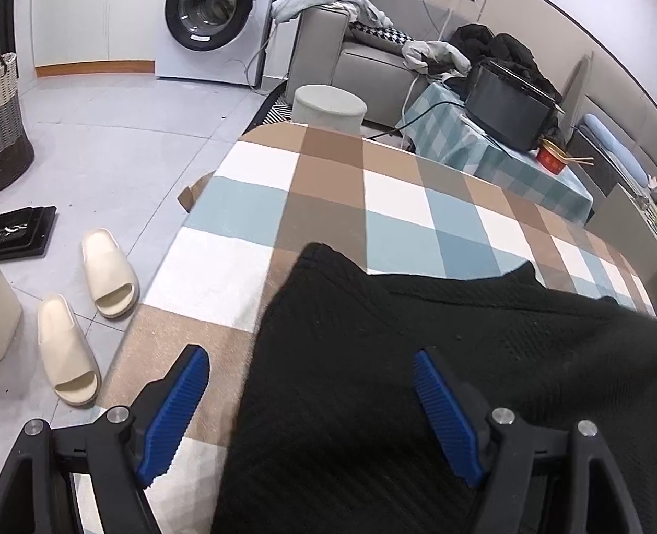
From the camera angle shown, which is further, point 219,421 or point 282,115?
point 282,115

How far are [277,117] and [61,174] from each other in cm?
99.1

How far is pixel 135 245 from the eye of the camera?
0.798m

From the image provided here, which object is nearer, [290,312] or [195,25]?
[290,312]

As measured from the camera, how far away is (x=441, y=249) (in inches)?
10.63

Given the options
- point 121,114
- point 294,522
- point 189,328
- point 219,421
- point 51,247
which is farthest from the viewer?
point 121,114

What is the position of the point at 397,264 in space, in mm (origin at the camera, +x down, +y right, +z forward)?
(-2, 52, 241)

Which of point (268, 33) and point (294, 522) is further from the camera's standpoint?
point (268, 33)

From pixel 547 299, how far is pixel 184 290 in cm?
28.5

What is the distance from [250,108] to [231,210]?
1.476 m

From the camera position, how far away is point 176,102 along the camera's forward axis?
1.386 m

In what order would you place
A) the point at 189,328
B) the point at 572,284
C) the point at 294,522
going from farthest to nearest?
the point at 572,284
the point at 189,328
the point at 294,522

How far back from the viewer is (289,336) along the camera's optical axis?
0.158 meters

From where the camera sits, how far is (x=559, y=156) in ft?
2.794

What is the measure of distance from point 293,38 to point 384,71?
1.833 ft

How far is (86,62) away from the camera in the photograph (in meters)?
1.451

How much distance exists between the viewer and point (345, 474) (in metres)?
0.116

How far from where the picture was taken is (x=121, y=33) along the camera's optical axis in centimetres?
134.7

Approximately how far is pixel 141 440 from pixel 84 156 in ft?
4.605

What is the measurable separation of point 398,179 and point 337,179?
7.1 centimetres

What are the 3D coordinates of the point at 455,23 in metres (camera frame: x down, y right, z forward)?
(-1.732, 0.936, 1.688)

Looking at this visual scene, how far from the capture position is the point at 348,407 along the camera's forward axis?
0.438ft

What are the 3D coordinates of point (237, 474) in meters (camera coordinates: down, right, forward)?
(0.086, -0.036, 0.110)
